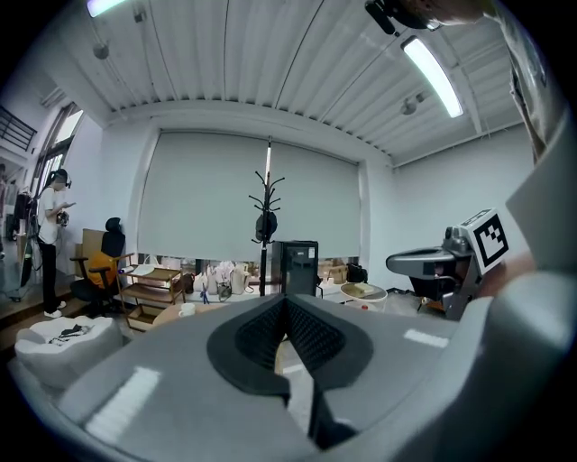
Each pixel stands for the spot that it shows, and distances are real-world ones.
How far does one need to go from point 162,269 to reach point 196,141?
69.13 inches

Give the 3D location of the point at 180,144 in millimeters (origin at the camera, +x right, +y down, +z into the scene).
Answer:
(-1524, -1217, 1477)

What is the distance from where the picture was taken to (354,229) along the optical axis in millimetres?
2317

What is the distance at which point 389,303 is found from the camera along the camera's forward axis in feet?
6.07

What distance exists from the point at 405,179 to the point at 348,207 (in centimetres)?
167.1

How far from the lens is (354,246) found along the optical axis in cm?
230.1

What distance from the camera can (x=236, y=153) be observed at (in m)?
1.74

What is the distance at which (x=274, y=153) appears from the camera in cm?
191.1

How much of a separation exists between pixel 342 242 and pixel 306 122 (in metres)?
2.03

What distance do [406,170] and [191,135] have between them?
4.12 m

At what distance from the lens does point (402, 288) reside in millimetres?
2244

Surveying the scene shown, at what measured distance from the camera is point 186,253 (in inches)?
58.71

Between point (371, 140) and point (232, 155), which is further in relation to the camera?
point (371, 140)

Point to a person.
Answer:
[50, 235]

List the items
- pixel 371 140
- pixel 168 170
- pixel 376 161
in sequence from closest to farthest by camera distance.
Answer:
pixel 168 170 → pixel 371 140 → pixel 376 161

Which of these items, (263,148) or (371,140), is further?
(371,140)

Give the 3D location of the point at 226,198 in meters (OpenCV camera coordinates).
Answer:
(-0.790, -0.399, 1.686)

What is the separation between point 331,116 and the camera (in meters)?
1.71
